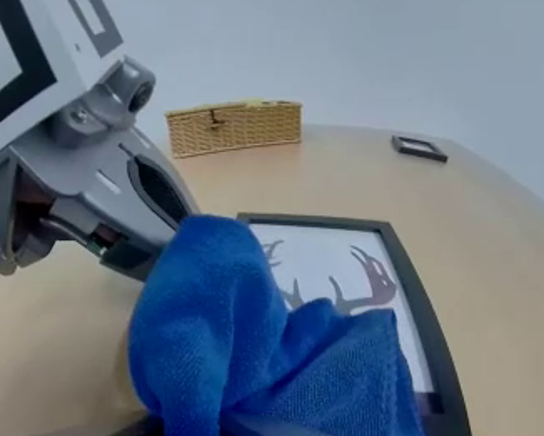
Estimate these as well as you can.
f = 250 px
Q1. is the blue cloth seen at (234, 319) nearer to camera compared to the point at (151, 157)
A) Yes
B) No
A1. A

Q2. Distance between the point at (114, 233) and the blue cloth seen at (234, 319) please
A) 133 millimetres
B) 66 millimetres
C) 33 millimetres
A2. B

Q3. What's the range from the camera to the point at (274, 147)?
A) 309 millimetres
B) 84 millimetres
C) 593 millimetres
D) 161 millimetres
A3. C

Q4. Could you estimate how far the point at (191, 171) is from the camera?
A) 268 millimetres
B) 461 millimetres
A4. B

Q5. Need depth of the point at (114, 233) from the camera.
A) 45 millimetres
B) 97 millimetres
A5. B

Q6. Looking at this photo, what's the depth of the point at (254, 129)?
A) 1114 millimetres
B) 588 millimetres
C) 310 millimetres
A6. B

